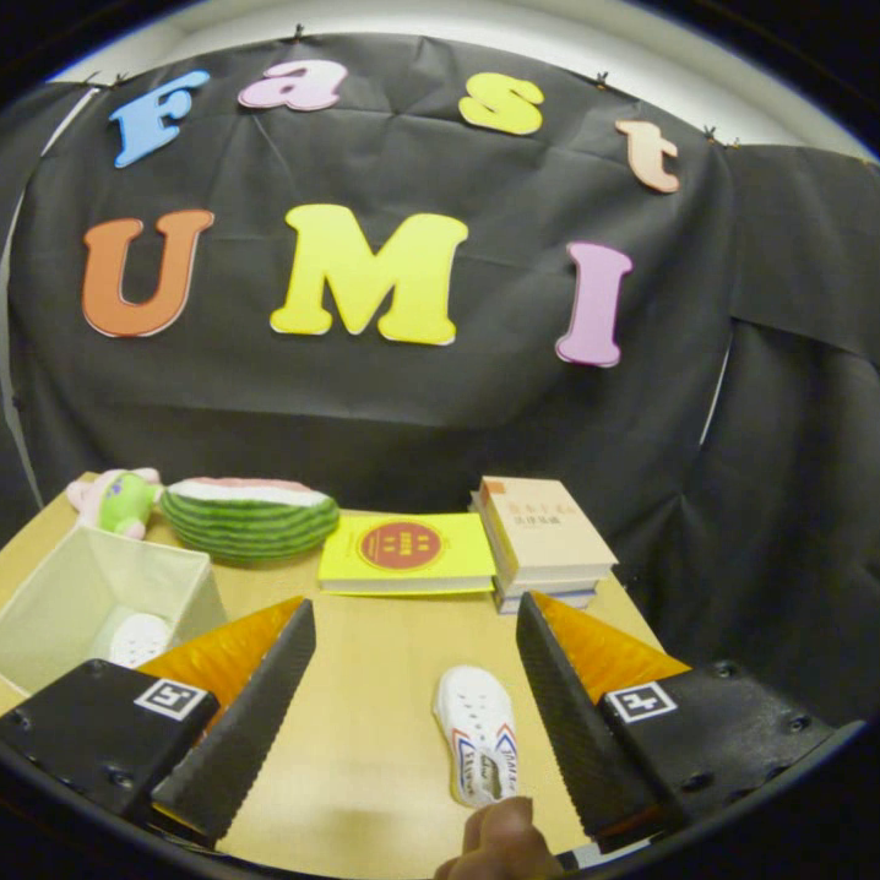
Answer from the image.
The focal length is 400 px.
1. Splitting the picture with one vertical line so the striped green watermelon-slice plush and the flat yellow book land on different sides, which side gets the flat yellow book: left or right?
right
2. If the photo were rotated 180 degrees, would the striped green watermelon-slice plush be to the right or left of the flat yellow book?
right
